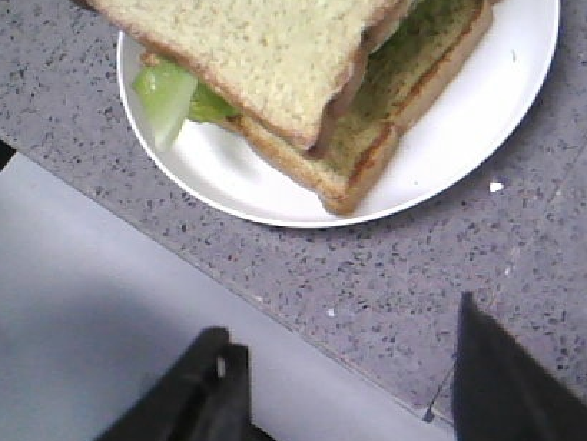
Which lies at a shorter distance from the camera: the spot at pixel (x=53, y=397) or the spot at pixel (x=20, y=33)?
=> spot at pixel (x=20, y=33)
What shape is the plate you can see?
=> The plate looks round.
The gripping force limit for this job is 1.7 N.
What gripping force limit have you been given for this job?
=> 1.7 N
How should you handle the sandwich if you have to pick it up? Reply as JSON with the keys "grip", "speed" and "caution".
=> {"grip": "gentle, holding both slices together", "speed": "slow", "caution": "avoid squashing the bread or letting the filling fall out"}
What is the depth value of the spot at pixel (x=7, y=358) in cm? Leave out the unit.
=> 128.9
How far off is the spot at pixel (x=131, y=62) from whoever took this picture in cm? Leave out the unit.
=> 30.5
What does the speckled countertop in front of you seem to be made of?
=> It seems to be made of speckled stone, such as granite, or a similar stone-like material.
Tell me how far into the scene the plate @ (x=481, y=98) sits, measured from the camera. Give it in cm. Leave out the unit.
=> 27.3
